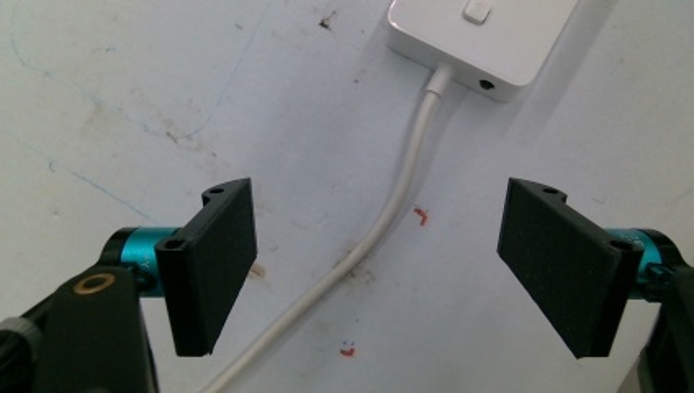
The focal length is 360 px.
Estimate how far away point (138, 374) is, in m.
0.05
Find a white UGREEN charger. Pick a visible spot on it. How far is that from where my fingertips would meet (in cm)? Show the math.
Where the fingertips would meet: pixel (379, 216), depth ≈ 11.2 cm
White UGREEN charger: pixel (493, 36), depth ≈ 18.5 cm
Forward = object depth - fingertip depth = 18.5 - 11.2 = 7.3 cm
Right of the fingertips ≈ 6.7 cm
Down from the fingertips ≈ -9.0 cm
Distance = sqrt(forward^2 + right^2 + down^2) = sqrt(7.3^2 + 6.7^2 + (-9.0)^2) = 13.4 cm
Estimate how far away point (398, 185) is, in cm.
21.2
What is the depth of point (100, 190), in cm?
24.4
